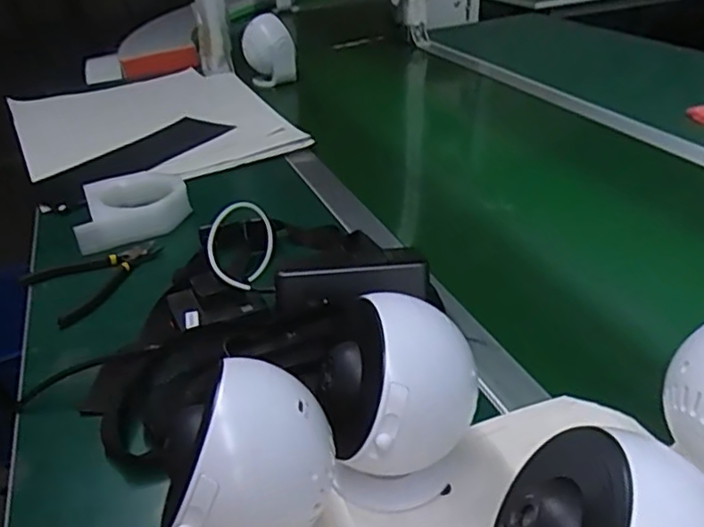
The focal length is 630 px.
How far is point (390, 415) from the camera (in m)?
0.346
